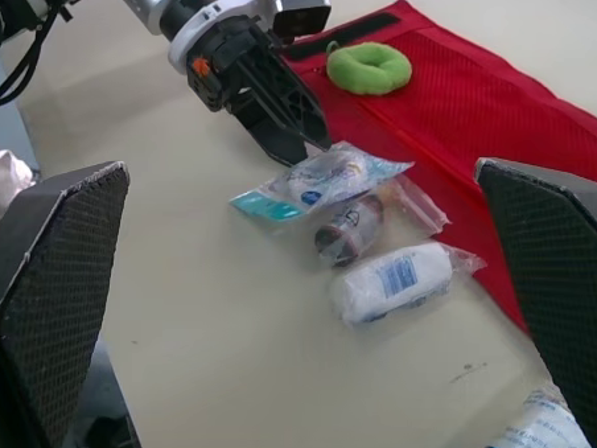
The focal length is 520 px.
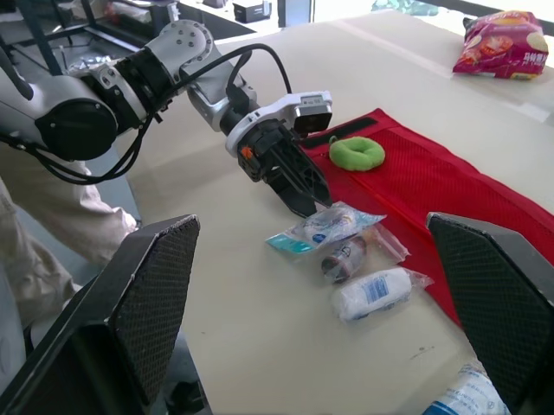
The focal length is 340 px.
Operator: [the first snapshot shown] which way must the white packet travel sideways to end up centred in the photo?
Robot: left
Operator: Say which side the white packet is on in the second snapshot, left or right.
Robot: right
